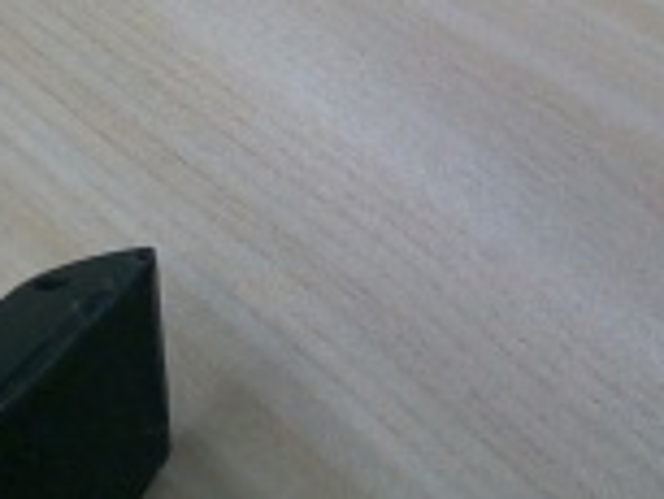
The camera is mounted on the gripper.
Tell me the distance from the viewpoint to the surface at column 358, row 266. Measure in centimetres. 11.3 centimetres, roughly.
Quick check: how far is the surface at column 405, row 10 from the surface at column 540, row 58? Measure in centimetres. That's roughly 2.0 centimetres.
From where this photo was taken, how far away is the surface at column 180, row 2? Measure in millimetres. Estimated at 134 millimetres.
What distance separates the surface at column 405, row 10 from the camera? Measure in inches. Close to 5.1 inches.
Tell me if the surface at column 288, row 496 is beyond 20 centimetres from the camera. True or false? False
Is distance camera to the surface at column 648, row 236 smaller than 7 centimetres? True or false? False
